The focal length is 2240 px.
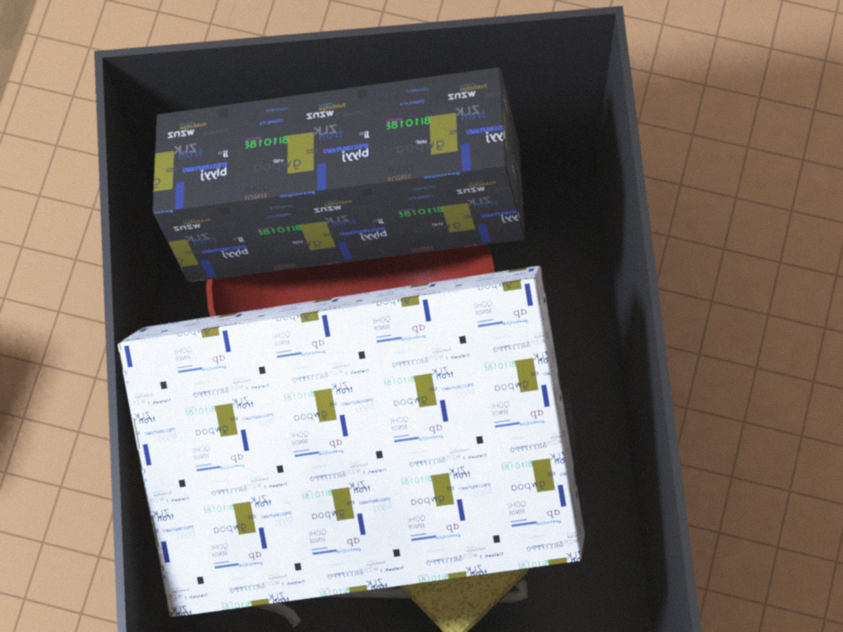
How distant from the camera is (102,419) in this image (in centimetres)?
142.5

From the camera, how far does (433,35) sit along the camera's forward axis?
1.271 meters

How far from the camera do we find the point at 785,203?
4.800 feet

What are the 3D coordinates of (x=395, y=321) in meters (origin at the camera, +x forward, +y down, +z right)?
(1.176, 0.003, -0.014)

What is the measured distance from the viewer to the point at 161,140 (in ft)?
4.110

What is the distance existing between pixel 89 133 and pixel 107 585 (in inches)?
12.09

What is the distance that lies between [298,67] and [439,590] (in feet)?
1.024

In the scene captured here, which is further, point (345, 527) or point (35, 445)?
point (35, 445)

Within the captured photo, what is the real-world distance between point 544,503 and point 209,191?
0.823 ft

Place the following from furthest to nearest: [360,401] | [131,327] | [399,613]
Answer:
[399,613], [131,327], [360,401]

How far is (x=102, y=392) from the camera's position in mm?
1431

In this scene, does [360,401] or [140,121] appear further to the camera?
[140,121]

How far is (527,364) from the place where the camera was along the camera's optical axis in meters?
1.171

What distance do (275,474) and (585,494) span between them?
272 mm

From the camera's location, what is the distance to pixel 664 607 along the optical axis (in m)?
1.281

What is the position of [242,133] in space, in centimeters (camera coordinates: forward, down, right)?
(124.4, -10.1, -9.9)

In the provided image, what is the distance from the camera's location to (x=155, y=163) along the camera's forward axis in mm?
1245

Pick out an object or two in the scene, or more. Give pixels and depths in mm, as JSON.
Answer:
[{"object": "box", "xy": [339, 175], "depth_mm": 1217}]
